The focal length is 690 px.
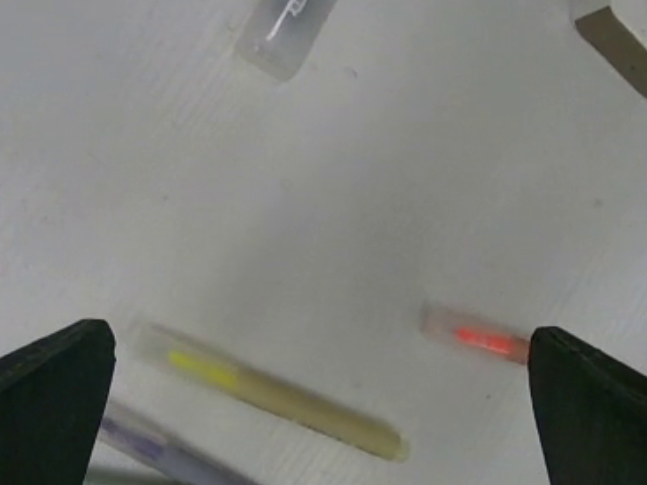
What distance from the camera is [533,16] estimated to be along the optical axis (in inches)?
11.90

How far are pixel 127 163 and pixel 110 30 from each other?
0.157ft

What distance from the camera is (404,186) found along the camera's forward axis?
0.941ft

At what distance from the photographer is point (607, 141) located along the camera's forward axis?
1.036ft

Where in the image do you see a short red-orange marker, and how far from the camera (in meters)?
(476,339), 0.296 meters

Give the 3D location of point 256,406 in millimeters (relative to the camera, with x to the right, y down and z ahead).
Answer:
(-26, 64, 270)

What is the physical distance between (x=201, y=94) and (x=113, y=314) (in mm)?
88

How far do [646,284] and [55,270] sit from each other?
26.3cm

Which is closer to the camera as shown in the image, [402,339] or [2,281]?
[2,281]

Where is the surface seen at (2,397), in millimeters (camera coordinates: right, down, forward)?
(-48, 23, 104)

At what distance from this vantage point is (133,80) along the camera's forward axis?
254 mm

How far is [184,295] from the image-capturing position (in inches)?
10.29

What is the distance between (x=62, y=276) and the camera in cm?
24.9

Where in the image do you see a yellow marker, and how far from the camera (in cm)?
(272, 390), 26.8 cm

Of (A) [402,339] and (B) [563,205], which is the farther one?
(B) [563,205]

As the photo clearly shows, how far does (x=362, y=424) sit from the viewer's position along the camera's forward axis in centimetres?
27.9

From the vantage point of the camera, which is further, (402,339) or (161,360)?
(402,339)

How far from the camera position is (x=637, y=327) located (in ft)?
1.06

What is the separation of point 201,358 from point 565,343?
16.4 centimetres
